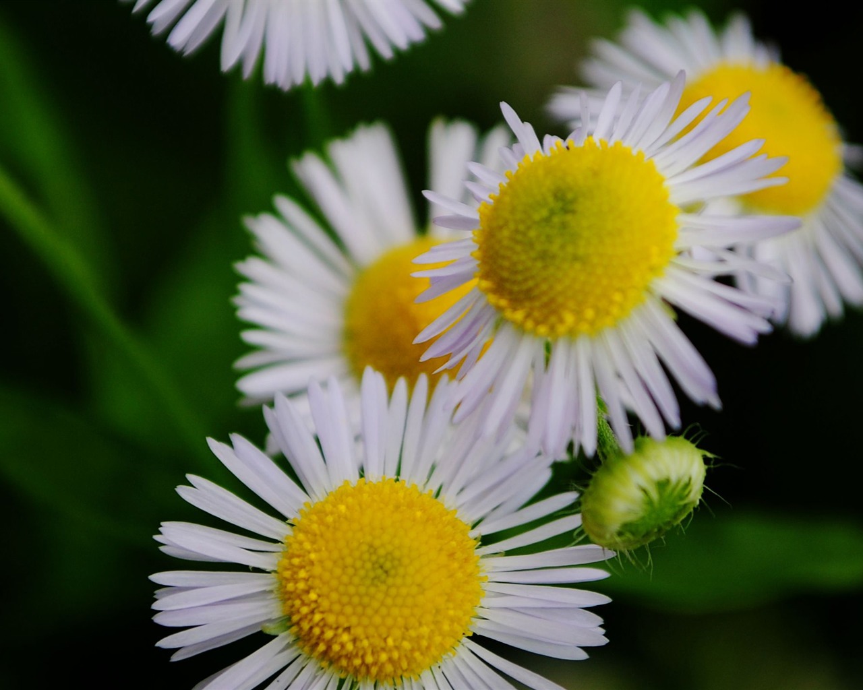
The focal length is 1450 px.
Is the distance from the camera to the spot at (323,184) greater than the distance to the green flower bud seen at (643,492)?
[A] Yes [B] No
A
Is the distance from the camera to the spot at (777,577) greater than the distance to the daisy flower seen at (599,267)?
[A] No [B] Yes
B
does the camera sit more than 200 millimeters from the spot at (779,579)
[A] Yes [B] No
B
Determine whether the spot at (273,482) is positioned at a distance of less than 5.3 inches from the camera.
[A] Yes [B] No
A
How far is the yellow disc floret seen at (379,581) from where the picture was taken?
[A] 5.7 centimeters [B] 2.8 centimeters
A
